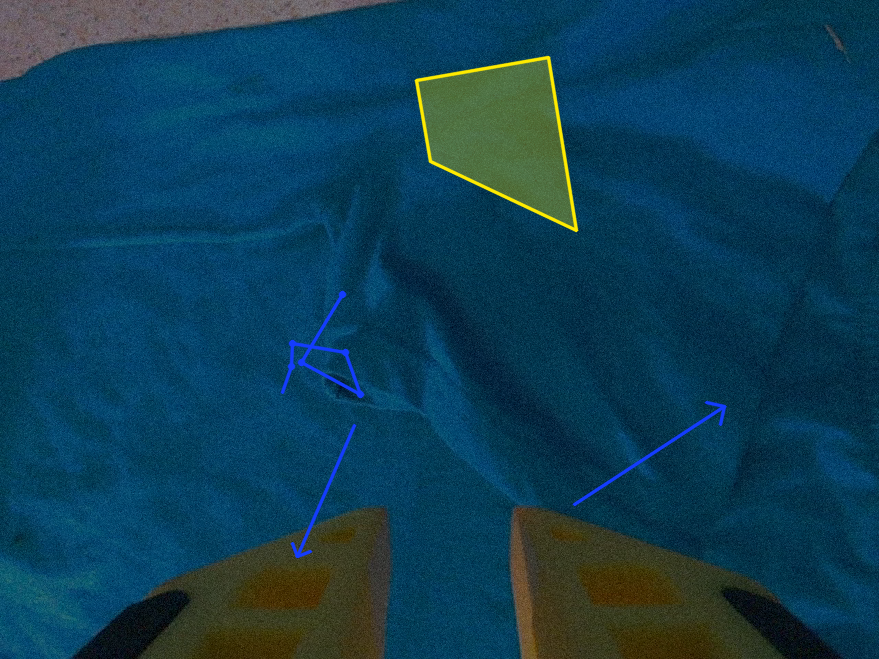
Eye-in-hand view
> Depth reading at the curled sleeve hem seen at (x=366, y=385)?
Maybe 20.5 centimetres.
